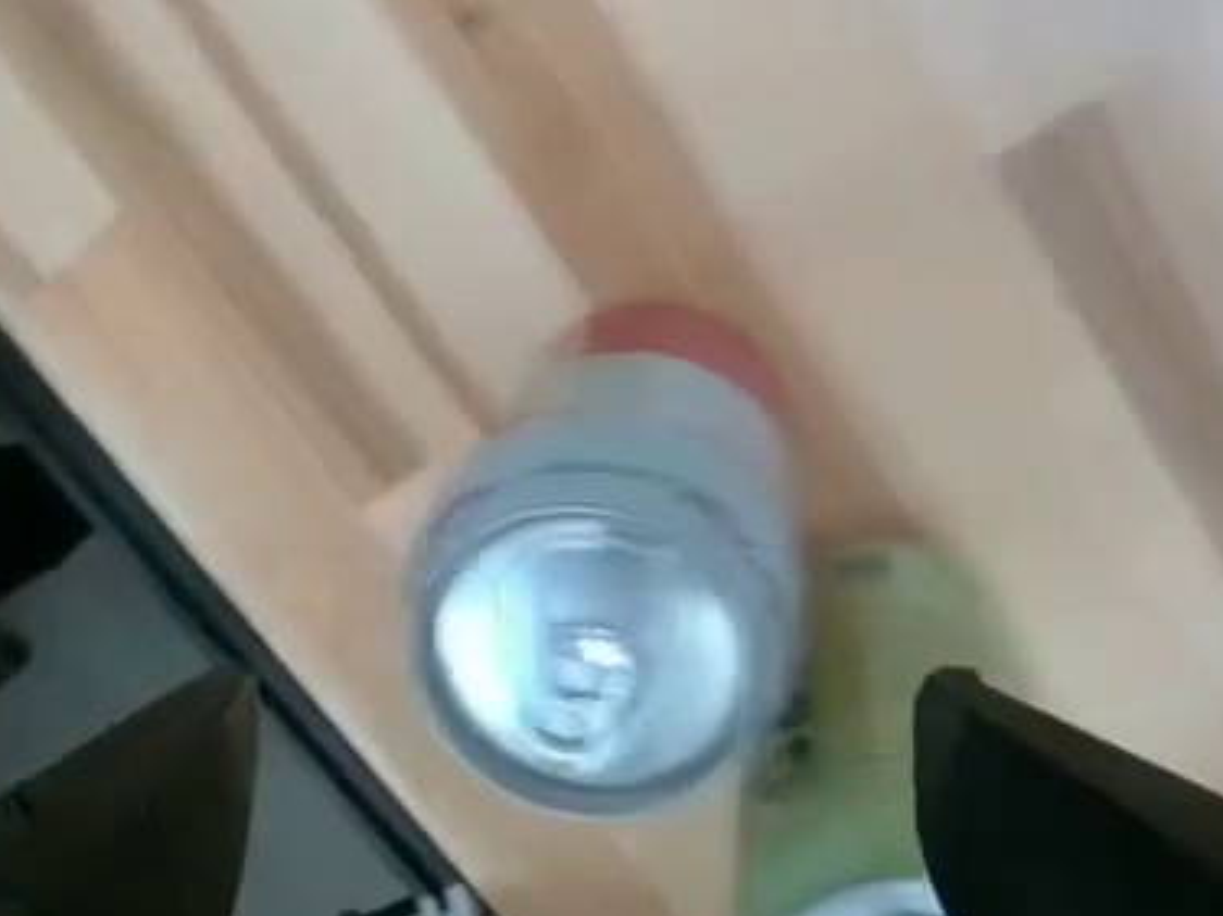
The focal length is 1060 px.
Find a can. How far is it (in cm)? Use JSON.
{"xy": [604, 552], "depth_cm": 16.1}
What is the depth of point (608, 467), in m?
0.163
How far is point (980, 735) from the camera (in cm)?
9.3
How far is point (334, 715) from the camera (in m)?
0.336
